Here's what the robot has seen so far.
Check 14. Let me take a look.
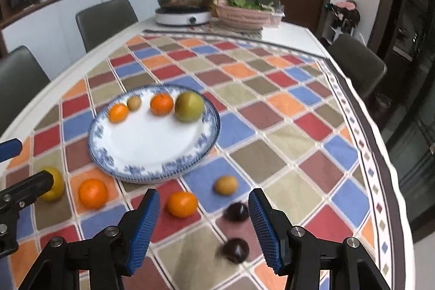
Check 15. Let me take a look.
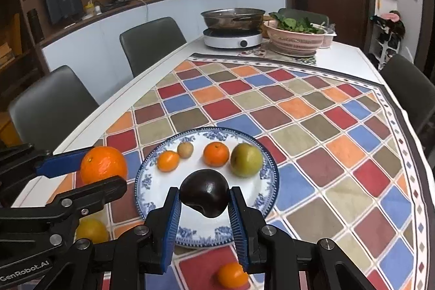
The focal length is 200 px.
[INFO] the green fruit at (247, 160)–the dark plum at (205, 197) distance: 170 mm
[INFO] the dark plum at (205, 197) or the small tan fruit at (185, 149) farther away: the small tan fruit
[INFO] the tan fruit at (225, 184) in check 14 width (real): 30 mm
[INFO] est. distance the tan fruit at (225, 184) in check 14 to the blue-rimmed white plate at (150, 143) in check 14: 132 mm
